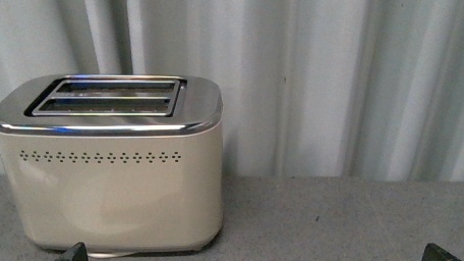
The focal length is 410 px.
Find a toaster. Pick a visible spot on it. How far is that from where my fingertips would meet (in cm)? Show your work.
Where the fingertips would meet: pixel (244, 254), depth ~ 10.0 cm
Toaster: pixel (112, 157), depth ~ 42.1 cm
Forward = object depth - fingertip depth = 42.1 - 10.0 = 32.1 cm
Right of the fingertips ~ -11.3 cm
Down from the fingertips ~ -2.8 cm
Distance = sqrt(forward**2 + right**2 + down**2) = sqrt(32.1**2 + (-11.3)**2 + (-2.8)**2) = 34.1 cm
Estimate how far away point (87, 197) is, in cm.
45.0
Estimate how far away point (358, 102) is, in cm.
62.4
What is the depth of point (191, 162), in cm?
43.0
